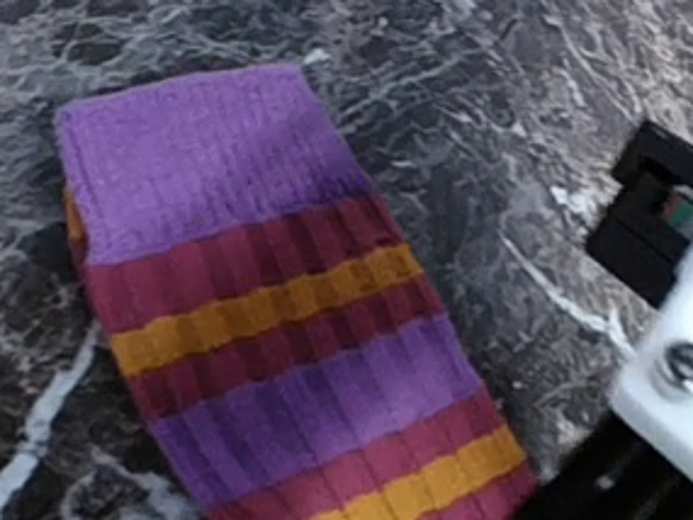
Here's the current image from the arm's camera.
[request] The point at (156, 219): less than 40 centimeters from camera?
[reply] Yes
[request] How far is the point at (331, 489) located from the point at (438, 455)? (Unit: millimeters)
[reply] 29 millimeters
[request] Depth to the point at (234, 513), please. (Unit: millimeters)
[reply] 168 millimeters
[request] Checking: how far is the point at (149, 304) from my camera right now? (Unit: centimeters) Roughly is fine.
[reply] 18 centimeters
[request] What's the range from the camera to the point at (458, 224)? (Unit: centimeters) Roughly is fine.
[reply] 24 centimeters
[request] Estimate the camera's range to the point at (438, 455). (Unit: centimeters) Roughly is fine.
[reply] 19 centimeters
